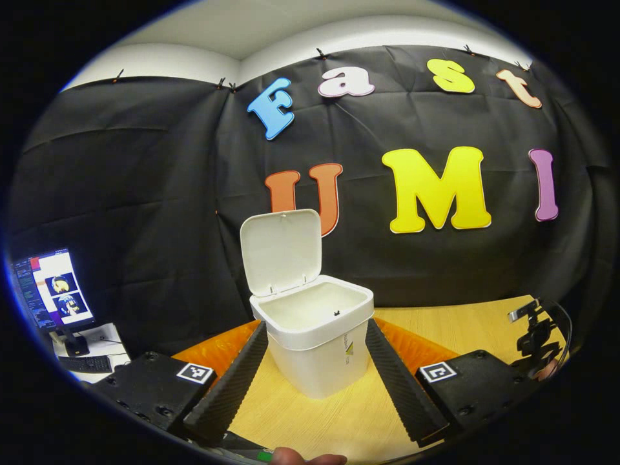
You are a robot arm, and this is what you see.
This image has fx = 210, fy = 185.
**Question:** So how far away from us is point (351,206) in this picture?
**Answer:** Somewhere near 26.8 inches.

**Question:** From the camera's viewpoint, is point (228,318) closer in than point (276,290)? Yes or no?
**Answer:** no

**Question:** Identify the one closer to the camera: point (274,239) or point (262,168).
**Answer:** The nearer one is point (274,239).

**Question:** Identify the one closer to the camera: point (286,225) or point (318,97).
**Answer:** point (286,225)

